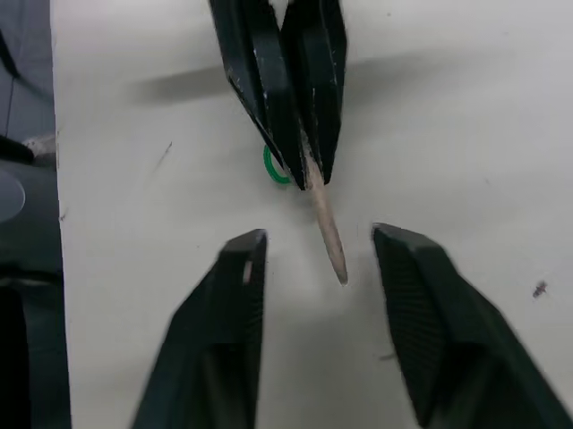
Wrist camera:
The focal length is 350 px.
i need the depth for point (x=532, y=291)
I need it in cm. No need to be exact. 13cm
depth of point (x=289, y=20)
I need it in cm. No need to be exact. 10cm
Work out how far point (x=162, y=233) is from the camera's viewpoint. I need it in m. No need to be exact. 0.13m
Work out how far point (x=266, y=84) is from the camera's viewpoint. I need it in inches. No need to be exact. 4in
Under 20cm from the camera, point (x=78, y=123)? Yes
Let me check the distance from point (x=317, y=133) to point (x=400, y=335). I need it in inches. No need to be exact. 2in
